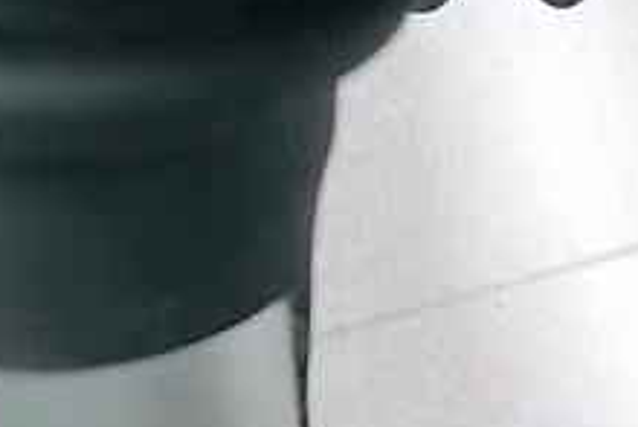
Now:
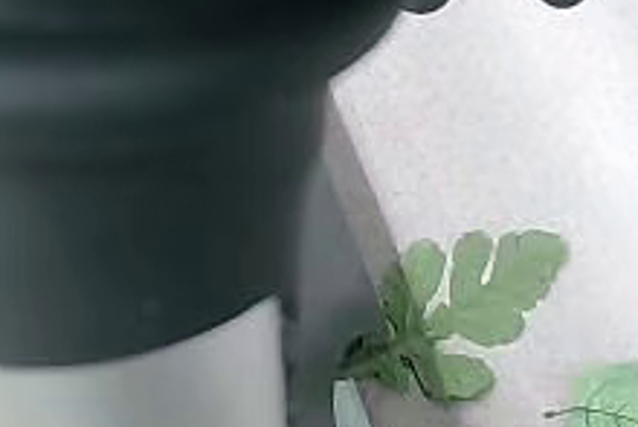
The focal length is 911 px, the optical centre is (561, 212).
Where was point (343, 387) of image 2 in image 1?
hidden
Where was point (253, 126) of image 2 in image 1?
on the gripper
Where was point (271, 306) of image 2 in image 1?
on the gripper
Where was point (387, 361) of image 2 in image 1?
hidden
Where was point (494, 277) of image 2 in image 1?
hidden
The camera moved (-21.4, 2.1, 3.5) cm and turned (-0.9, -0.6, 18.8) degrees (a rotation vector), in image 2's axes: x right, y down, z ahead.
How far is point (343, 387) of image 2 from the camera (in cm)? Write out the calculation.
Same point in image 1: hidden, so can't triangulate
Depth by eye ≈ 64.2 cm
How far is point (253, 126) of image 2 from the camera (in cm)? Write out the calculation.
Same point in image 1: it moves with the camera, so can't triangulate
Depth by eye ≈ 5.8 cm
